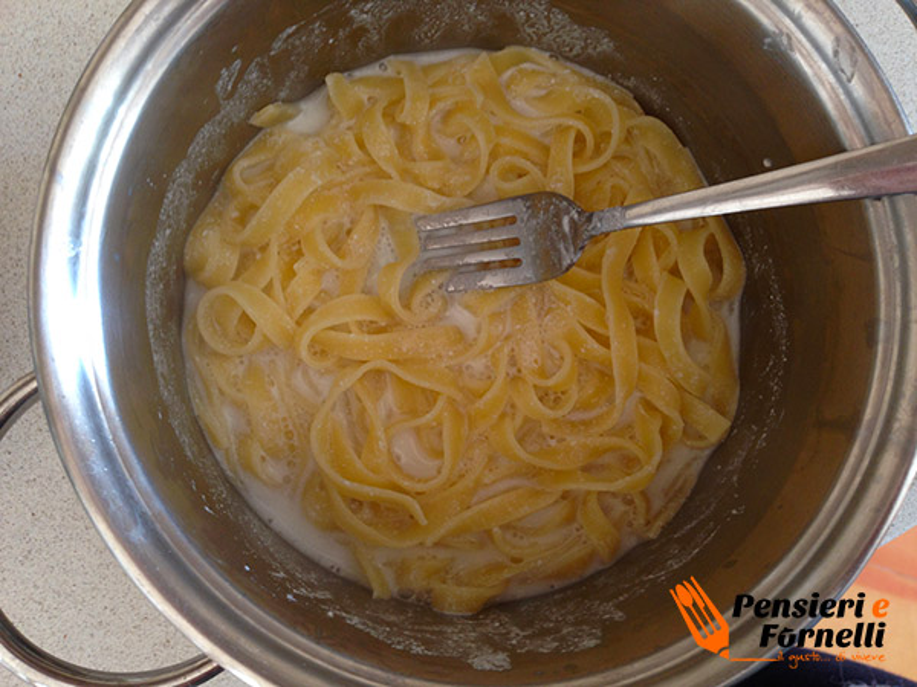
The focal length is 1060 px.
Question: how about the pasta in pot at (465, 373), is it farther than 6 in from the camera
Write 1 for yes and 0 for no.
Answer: 1

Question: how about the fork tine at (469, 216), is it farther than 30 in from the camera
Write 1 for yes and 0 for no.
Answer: 0

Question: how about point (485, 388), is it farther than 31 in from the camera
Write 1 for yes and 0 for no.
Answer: 0

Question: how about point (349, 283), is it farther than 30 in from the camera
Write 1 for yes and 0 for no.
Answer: 0

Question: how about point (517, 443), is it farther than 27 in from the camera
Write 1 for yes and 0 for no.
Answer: 0

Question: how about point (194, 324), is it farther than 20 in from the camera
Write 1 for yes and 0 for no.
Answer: 0

